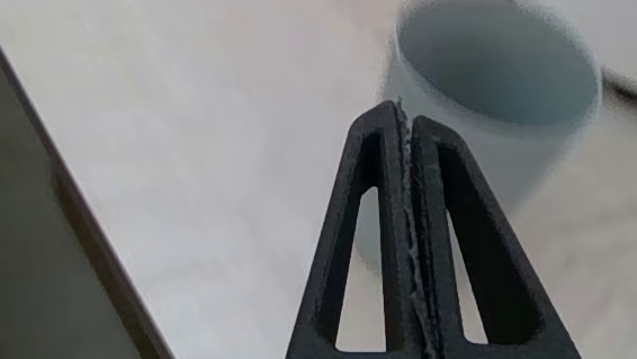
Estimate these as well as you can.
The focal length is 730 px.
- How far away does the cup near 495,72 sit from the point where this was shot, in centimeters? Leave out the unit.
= 29.9
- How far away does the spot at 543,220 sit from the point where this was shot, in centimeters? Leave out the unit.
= 36.4
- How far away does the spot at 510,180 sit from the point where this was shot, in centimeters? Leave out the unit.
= 25.7
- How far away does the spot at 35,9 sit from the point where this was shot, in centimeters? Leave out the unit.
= 39.1
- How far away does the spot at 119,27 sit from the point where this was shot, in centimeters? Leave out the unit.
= 39.6
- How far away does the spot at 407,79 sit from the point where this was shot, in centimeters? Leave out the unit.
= 24.5
